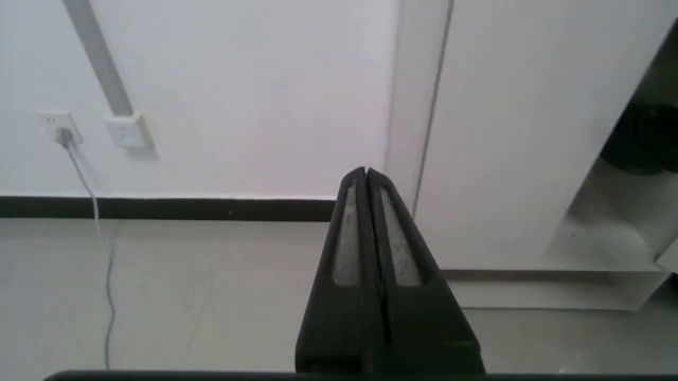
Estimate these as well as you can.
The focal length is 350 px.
### Check: the cabinet near (509, 126) nearer than 20 centimetres to camera? Answer yes or no.
no

### What's the spatial distance between the cabinet near (509, 126) and point (277, 192)? (in centimeters)
60.7 centimetres

### distance from camera to point (555, 282)? (in centimeters)
85.1 centimetres

### Which is further into the scene, point (277, 192) or point (125, 35)?
point (277, 192)

